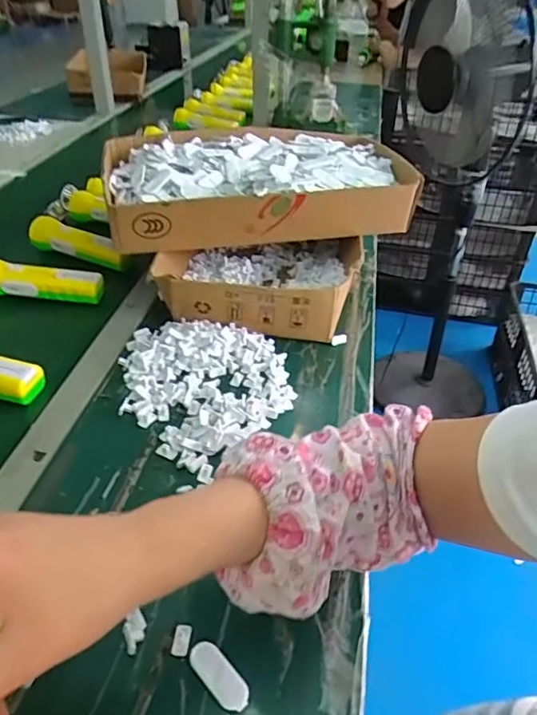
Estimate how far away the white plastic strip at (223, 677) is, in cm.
36.2
